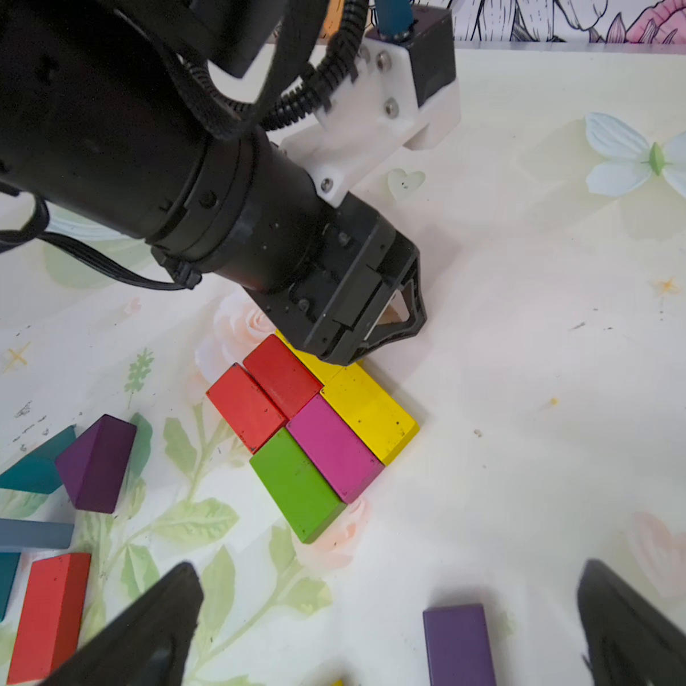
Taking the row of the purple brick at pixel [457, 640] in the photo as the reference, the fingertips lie above it.
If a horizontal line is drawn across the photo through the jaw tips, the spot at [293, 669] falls below it.
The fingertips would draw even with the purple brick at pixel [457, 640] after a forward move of 4.4 centimeters.
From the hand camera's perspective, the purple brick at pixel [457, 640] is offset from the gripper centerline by 10.4 centimeters down.
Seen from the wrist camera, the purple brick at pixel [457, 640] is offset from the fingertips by 3.2 centimeters to the right.
